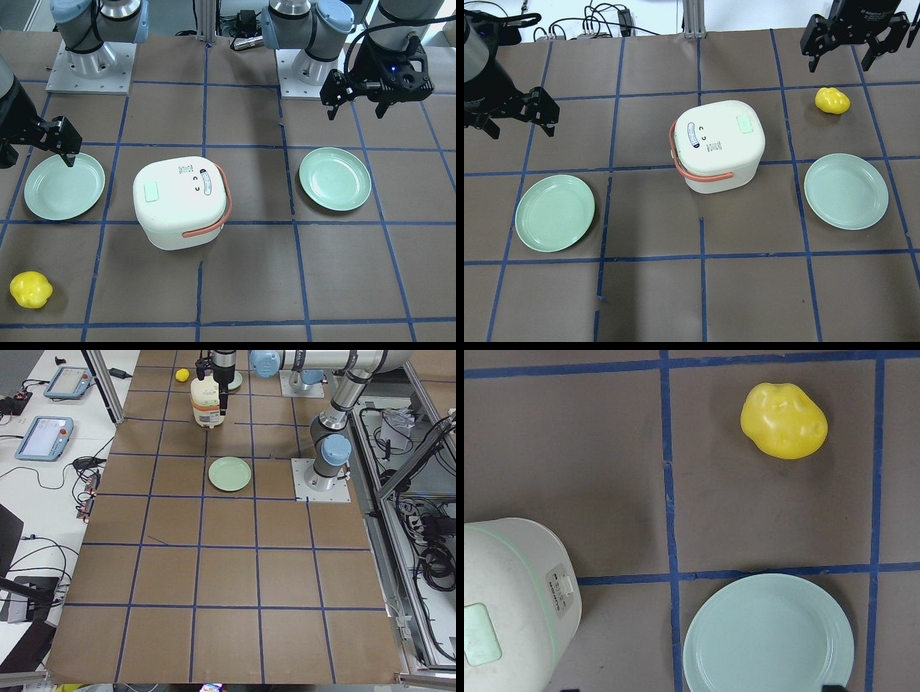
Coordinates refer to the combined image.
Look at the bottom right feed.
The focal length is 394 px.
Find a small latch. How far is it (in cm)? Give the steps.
Pixel: (566, 585)
Opposite edges: (562, 575), (569, 595)
Size in pixels = √((569 - 562)² + (595 - 575)²) = 21 px
True size ≈ 2.2 cm
Distance from the camera = focal length · true size / size in pixels = 394 · 2.2 / 21 = 41.3 cm
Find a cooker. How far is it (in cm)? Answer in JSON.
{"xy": [473, 646], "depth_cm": 28.7}
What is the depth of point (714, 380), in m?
0.436
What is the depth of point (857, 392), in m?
0.438
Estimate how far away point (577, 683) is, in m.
0.495
